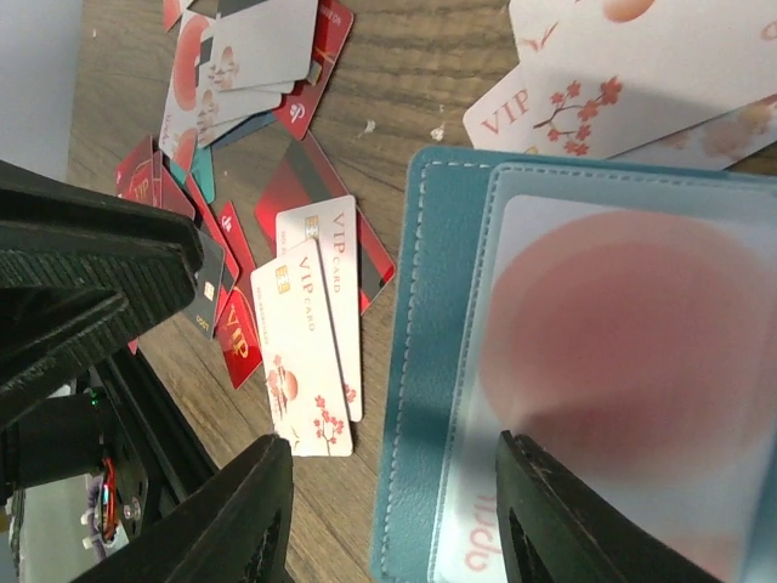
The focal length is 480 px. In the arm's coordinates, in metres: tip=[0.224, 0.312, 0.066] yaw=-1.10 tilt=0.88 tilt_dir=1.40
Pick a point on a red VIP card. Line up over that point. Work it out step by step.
Red VIP card: pixel (295, 112)
Where the gripper would land: (418, 454)
Error right in the picture ≈ -0.103 m
Error up in the picture ≈ 0.117 m
Picture right, in the arm's axes = (cos(yaw), sin(yaw)) = (cos(-1.10), sin(-1.10)) = (0.454, -0.891)
Picture up, in the arm's axes = (-sin(yaw), cos(yaw)) = (0.891, 0.454)
Move = error right × picture right + error up × picture up = -0.103 × (0.454, -0.891) + 0.117 × (0.891, 0.454) = (0.057, 0.145) m
New position = tip + move = (0.224, 0.312) + (0.057, 0.145) = (0.281, 0.457) m
Length of the move = √(0.057² + 0.145²) = 0.156 m
Lined up before the move (within 0.02 m)? 0.156 ≥ 0.02, so no
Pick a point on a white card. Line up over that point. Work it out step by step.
White card: pixel (262, 41)
Where the gripper would land: (418, 454)
Error right in the picture ≈ -0.124 m
Error up in the picture ≈ 0.154 m
Picture right, in the arm's axes = (cos(yaw), sin(yaw)) = (cos(-1.10), sin(-1.10)) = (0.454, -0.891)
Picture up, in the arm's axes = (-sin(yaw), cos(yaw)) = (0.891, 0.454)
Move = error right × picture right + error up × picture up = -0.124 × (0.454, -0.891) + 0.154 × (0.891, 0.454) = (0.081, 0.180) m
New position = tip + move = (0.224, 0.312) + (0.081, 0.180) = (0.305, 0.492) m
Length of the move = √(0.081² + 0.180²) = 0.197 m
Lined up before the move (within 0.02 m)? 0.197 ≥ 0.02, so no
